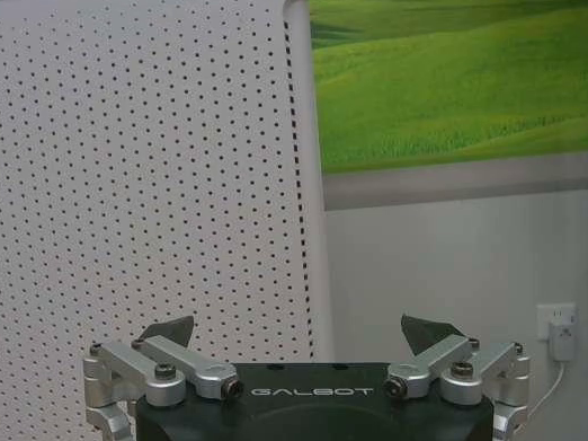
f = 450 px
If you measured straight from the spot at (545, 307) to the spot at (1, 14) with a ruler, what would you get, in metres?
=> 1.137 m
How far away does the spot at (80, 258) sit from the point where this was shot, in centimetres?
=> 53.4 cm
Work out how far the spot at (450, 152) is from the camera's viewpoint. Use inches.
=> 39.2 in
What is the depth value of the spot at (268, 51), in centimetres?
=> 50.2 cm
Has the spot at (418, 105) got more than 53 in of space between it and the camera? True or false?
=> false
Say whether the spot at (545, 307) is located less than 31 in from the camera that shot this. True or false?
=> false
